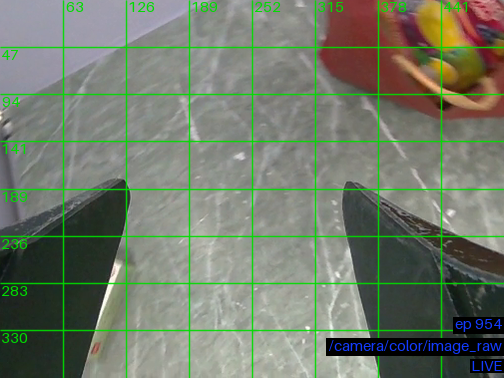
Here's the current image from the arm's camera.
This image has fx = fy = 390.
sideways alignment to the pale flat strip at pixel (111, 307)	left by 16.9 cm
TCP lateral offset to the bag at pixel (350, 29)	right by 8.7 cm
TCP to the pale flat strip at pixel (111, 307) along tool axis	6.4 cm
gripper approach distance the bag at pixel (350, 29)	22.2 cm
